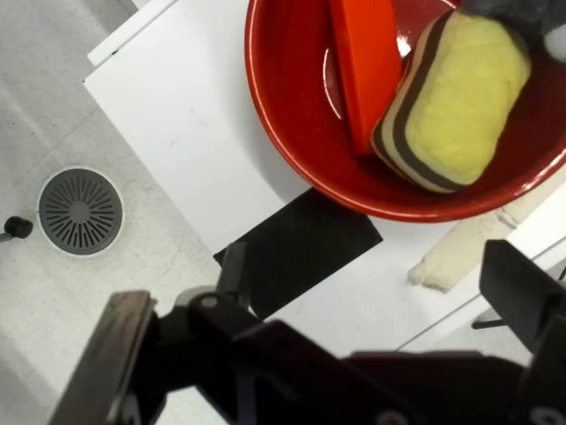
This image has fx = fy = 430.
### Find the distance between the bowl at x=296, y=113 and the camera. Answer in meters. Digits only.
0.225

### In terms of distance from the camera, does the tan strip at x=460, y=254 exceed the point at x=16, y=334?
no

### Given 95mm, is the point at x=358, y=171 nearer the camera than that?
no

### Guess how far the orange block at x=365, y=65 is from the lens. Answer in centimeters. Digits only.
22.2

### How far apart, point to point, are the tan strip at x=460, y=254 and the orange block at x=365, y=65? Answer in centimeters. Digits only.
12.0

